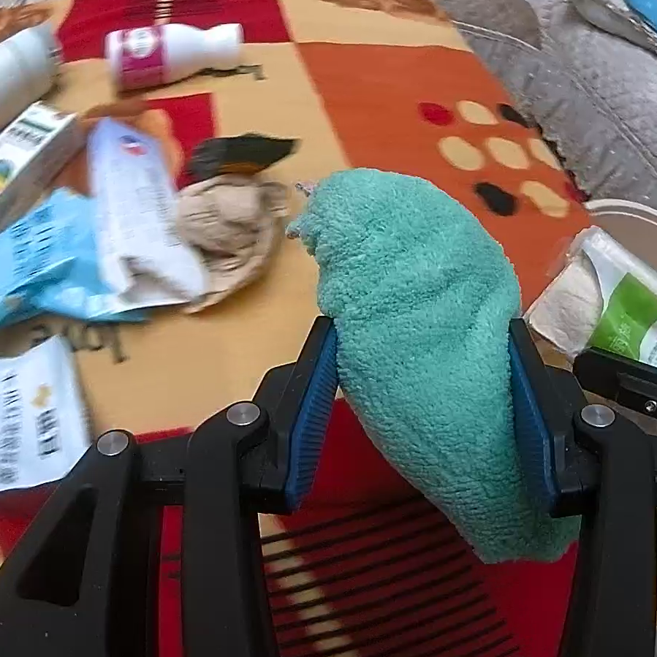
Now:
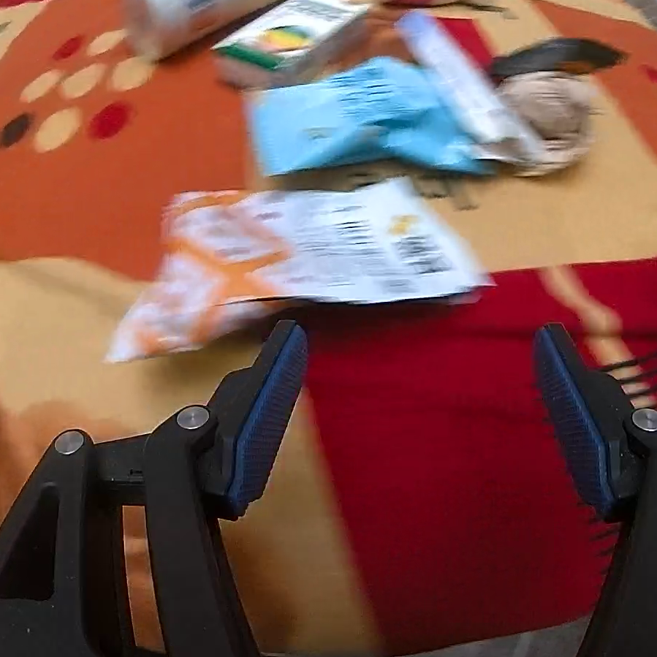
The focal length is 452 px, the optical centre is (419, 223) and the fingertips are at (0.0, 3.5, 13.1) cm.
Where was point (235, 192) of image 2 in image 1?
out of view
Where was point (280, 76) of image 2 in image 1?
out of view
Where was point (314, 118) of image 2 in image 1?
out of view
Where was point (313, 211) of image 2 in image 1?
out of view
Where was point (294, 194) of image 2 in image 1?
out of view
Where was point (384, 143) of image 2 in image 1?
[37, 302]
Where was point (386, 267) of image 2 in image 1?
[12, 449]
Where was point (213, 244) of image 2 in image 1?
out of view
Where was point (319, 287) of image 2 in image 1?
out of view
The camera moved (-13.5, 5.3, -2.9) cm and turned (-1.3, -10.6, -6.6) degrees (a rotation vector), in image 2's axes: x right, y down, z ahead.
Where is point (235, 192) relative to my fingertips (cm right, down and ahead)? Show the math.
Match in image 1: out of view, so can't triangulate
Depth ≈ 17.6 cm
Right of the camera ≈ -7.6 cm
Down from the camera ≈ -1.3 cm
Offset = (right, down, depth) - fingertips = (-7.6, -1.3, 17.6) - (0.0, 3.5, 13.1) = (-7.6, -4.8, 4.5) cm
Between the fingers? no
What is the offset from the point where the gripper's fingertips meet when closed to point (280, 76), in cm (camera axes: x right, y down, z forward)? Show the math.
Match in image 1: out of view, so can't triangulate
Depth ≈ 23.3 cm
Right of the camera ≈ -7.7 cm
Down from the camera ≈ -8.2 cm
Offset = (right, down, depth) - fingertips = (-7.7, -8.2, 23.3) - (0.0, 3.5, 13.1) = (-7.7, -11.7, 10.2) cm
Between the fingers? no
